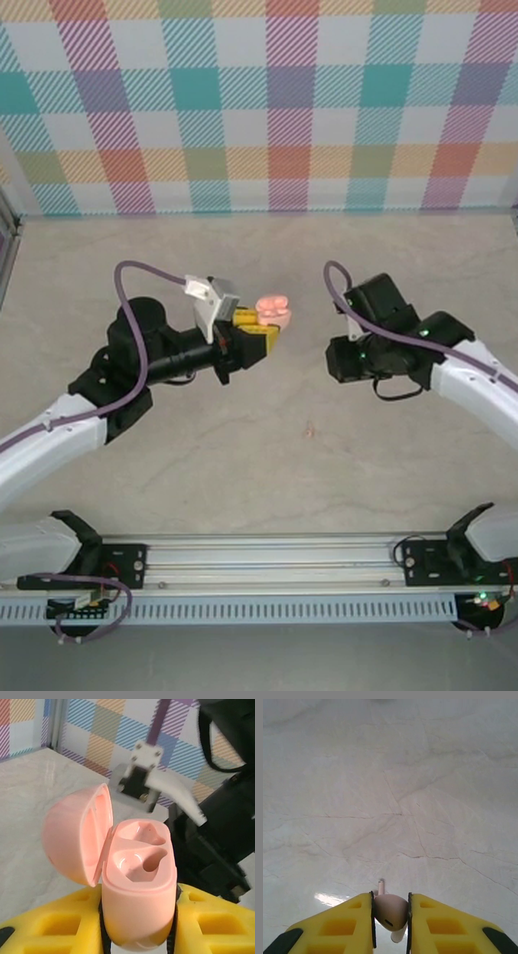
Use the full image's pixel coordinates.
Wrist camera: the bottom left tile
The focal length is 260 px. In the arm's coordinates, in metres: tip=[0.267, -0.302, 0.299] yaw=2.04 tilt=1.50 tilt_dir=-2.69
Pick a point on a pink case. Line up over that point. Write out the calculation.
Pink case: pixel (139, 903)
Where the gripper would land: (139, 899)
Gap right in the picture ≈ -0.006 m
Gap up in the picture ≈ -0.021 m
Picture right, in the arm's axes = (cos(yaw), sin(yaw)) = (cos(2.04), sin(2.04)) = (-0.452, 0.892)
Picture up, in the arm's axes = (-sin(yaw), cos(yaw)) = (-0.892, -0.452)
Move = gap right * picture right + gap up * picture up = -0.006 * (-0.452, 0.892) + (-0.021) * (-0.892, -0.452) = (0.021, 0.004) m
New position = tip + move = (0.267, -0.302) + (0.021, 0.004) = (0.288, -0.298) m
Length of the move = sqrt(0.021^2 + 0.004^2) = 0.021 m
Already lined up (within 0.02 m)? 0.021 >= 0.02, so no
